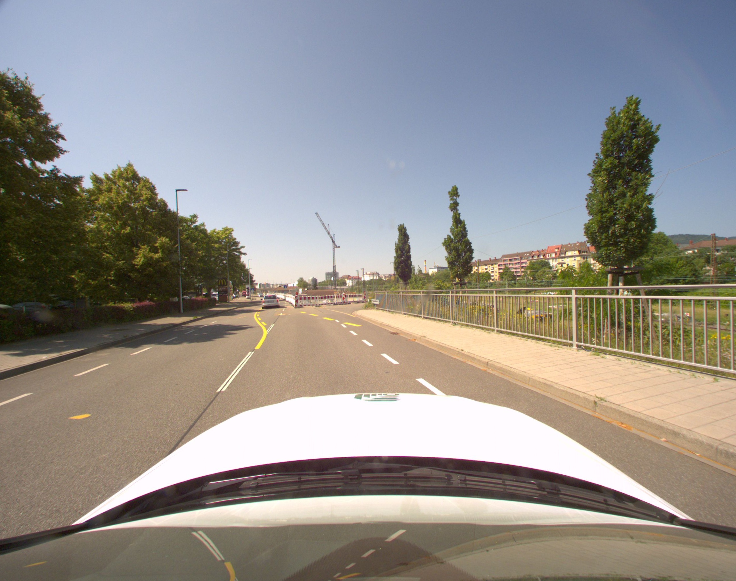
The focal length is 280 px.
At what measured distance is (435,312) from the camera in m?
12.0

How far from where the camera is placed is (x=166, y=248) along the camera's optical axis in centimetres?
2010

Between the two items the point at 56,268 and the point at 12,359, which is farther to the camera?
the point at 56,268

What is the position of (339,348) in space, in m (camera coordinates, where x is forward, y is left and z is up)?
(7.40, 0.90, -1.59)

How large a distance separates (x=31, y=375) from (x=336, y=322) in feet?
30.1

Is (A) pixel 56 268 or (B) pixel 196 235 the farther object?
(B) pixel 196 235

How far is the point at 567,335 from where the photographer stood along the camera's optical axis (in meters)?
6.19

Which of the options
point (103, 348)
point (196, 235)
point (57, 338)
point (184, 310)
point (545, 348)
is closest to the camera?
point (545, 348)

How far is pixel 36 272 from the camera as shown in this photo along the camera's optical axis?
1046 cm

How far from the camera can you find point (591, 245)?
7095 mm

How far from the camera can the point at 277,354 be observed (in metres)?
6.79

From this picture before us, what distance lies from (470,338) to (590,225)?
13.9ft

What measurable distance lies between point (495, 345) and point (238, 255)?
52.7m

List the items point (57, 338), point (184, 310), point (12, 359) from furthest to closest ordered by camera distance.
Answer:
point (184, 310), point (57, 338), point (12, 359)

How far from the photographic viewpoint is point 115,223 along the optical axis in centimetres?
1993

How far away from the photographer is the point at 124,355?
7.54m

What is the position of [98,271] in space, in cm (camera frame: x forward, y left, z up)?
(1303, 1302, 81)

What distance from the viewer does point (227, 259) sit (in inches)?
1966

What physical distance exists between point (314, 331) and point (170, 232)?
1932 centimetres

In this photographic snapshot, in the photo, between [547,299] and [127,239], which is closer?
[547,299]

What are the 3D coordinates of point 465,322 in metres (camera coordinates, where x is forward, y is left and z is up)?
(9.73, -3.28, -1.19)

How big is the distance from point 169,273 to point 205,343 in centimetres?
1513

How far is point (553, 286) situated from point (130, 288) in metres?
25.4
